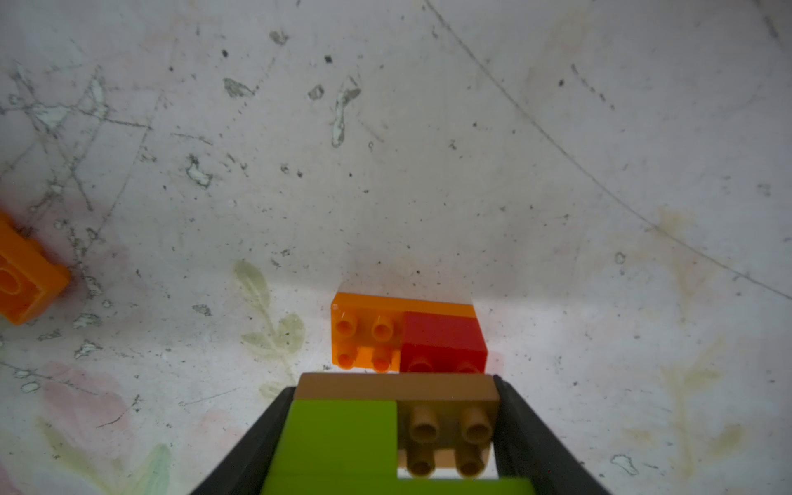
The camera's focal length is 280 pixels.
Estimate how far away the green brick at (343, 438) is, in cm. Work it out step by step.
Physical span: about 3.1 cm
Edge pixels: (280, 438), (397, 438)
Span in pixels = 397 - 280 = 117 px
Distance = focal length * physical span / span in pixels = 280 * 3.1 / 117 = 7.4 cm
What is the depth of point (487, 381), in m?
0.090
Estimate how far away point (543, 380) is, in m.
0.136
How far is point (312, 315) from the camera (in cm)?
13.5
